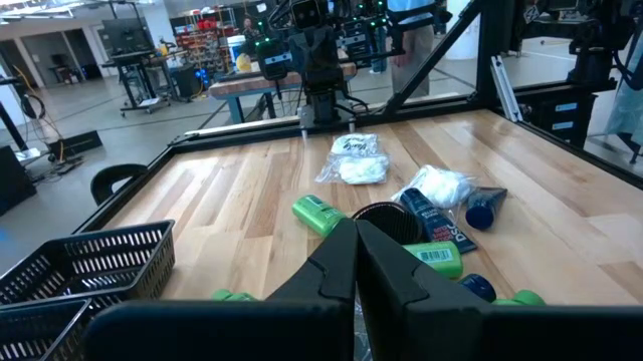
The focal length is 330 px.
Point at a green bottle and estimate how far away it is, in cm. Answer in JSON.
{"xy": [313, 211], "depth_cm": 40.5}
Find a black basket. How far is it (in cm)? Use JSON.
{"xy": [108, 266], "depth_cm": 38.8}
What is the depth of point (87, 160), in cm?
346.8
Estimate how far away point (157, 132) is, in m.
3.837
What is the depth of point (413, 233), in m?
0.365
